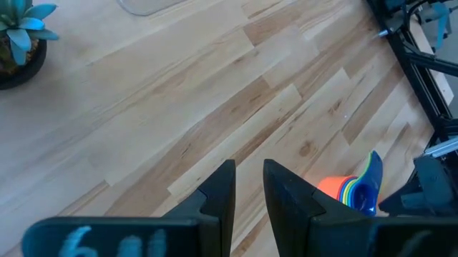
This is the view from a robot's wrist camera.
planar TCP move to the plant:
175 millimetres left, 79 millimetres up
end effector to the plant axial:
105 millimetres
